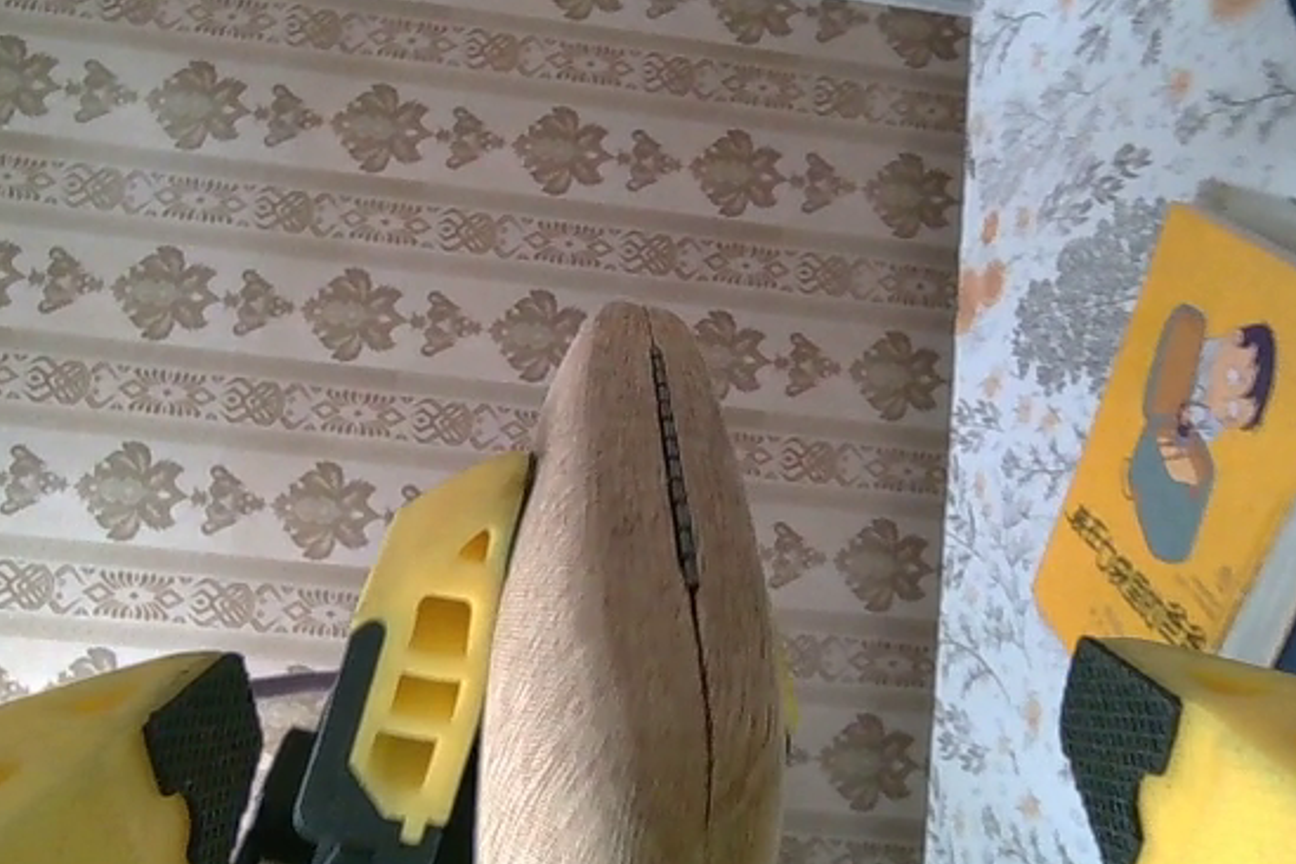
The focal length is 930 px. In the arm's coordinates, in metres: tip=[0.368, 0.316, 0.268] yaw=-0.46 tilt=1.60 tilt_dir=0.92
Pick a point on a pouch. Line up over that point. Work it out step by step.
Pouch: pixel (631, 598)
Spot straight below the gripper: right of the picture
Offset right in the picture ≈ -0.005 m
Offset up in the picture ≈ 0.026 m
Picture right, in the arm's axes = (cos(yaw), sin(yaw)) = (cos(-0.46), sin(-0.46)) = (0.896, -0.444)
Picture up, in the arm's axes = (-sin(yaw), cos(yaw)) = (0.444, 0.896)
Move = offset right × picture right + offset up × picture up = -0.005 × (0.896, -0.444) + 0.026 × (0.444, 0.896) = (0.007, 0.026) m
Target = tip + move = (0.368, 0.316) + (0.007, 0.026) = (0.375, 0.342) m
Distance to move = √(0.007² + 0.026²) = 0.027 m
Lined up already (within 0.02 m)? 0.027 ≥ 0.02, so no
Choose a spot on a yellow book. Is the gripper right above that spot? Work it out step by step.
Yellow book: pixel (1198, 456)
Spot straight below the gripper: right of the picture
Offset right in the picture ≈ -0.042 m
Offset up in the picture ≈ 0.246 m
Picture right, in the arm's axes = (cos(yaw), sin(yaw)) = (cos(-0.46), sin(-0.46)) = (0.896, -0.444)
Picture up, in the arm's axes = (-sin(yaw), cos(yaw)) = (0.444, 0.896)
Move = offset right × picture right + offset up × picture up = -0.042 × (0.896, -0.444) + 0.246 × (0.444, 0.896) = (0.072, 0.239) m
Target = tip + move = (0.368, 0.316) + (0.072, 0.239) = (0.440, 0.555) m
Distance to move = √(0.072² + 0.239²) = 0.250 m
Lined up (within 0.02 m)? 0.250 ≥ 0.02, so no
